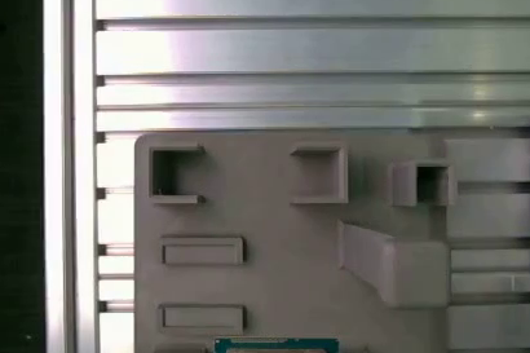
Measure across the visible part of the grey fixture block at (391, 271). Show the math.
Physical size ≈ 2.8 cm
Edge pixels: (385, 303), (398, 240)
Size in pixels = √((398 − 385)² + (303 − 240)²) = 64 px
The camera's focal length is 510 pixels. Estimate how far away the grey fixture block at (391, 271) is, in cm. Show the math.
Distance from the camera = focal length × physical size / size in pixels = 510 × 2.8 / 64 = 22.3 cm
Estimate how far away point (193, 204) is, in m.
0.355
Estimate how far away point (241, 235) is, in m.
0.354
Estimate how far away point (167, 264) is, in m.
0.353
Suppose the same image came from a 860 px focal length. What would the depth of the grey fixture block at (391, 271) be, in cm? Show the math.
Distance from the camera = focal length × physical size / size in pixels = 860 × 2.8 / 64 = 37.6 cm
